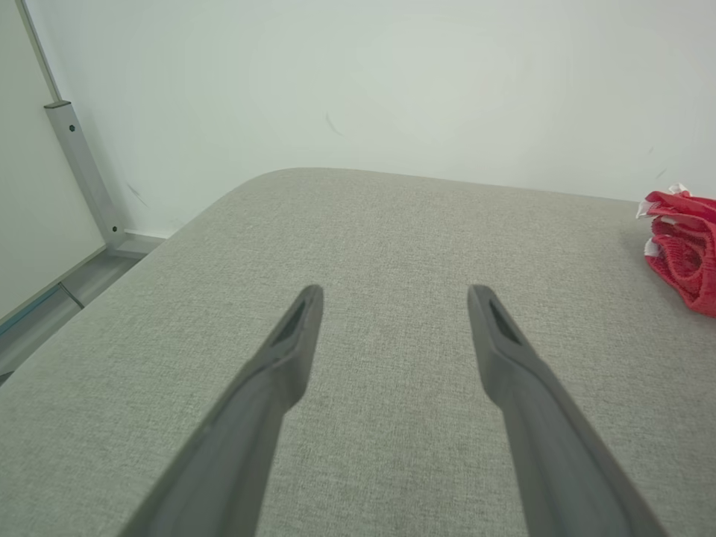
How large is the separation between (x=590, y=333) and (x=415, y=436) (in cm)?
13.7

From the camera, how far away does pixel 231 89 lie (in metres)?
0.63

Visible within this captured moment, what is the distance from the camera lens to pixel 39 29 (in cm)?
63.1

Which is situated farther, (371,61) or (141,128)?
(141,128)

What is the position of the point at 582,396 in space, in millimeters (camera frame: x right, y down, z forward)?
(128, 74, 198)

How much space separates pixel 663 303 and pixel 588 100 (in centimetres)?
40.4

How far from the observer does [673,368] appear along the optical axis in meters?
0.21

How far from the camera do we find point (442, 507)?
165 millimetres

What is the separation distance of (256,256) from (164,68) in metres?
0.52

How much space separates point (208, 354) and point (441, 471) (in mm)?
155

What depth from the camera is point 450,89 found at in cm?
54.7

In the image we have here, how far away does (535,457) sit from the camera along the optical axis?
5.9 cm

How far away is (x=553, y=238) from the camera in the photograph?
12.67 inches

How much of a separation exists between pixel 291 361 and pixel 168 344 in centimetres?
20.5

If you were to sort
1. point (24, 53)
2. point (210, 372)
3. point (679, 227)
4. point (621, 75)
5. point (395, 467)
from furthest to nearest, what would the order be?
point (24, 53), point (621, 75), point (679, 227), point (210, 372), point (395, 467)

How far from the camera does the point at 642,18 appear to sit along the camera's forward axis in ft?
1.44

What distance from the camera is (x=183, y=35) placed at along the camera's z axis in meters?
0.60

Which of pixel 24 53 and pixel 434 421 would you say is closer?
pixel 434 421

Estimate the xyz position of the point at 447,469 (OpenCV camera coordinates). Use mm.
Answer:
(44, 99, 177)

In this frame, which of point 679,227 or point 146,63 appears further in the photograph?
point 146,63

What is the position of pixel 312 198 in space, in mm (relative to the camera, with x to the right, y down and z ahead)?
(-50, -77, 409)

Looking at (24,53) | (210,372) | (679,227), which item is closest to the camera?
(210,372)

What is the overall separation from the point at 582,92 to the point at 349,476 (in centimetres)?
59.7
